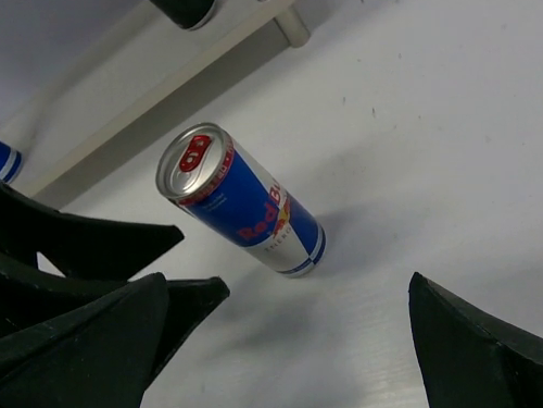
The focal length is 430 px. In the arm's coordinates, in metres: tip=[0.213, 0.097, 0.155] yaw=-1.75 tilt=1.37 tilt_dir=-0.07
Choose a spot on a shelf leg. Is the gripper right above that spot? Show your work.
Shelf leg: at (288, 21)
Going straight down, the gripper lands at: (413, 360)
Gap right in the image: about -0.082 m
Gap up in the image: about 0.338 m
Image right, in the arm's axes = (cos(yaw), sin(yaw)) = (cos(-1.75), sin(-1.75)) = (-0.178, -0.984)
Image up, in the arm's axes = (-sin(yaw), cos(yaw)) = (0.984, -0.178)
Move = gap right * image right + gap up * image up = -0.082 * (-0.178, -0.984) + 0.338 * (0.984, -0.178) = (0.347, 0.021) m
New position = tip + move = (0.213, 0.097) + (0.347, 0.021) = (0.560, 0.118) m
Length of the move = sqrt(0.347^2 + 0.021^2) = 0.348 m
Lined up (within 0.02 m)? 0.348 >= 0.02, so no
